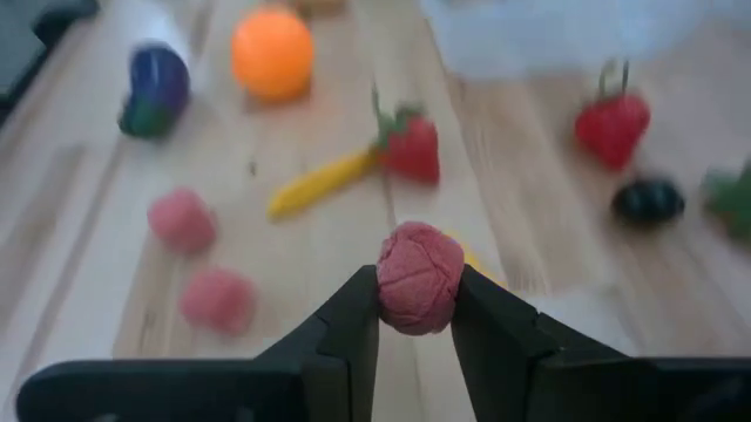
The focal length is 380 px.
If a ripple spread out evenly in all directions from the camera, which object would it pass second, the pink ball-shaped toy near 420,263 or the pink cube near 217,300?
the pink cube

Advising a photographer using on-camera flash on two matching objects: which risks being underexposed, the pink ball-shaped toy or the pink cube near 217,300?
the pink cube

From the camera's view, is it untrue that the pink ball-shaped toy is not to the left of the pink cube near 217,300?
no

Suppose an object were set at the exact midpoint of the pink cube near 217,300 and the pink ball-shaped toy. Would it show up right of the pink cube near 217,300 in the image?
yes

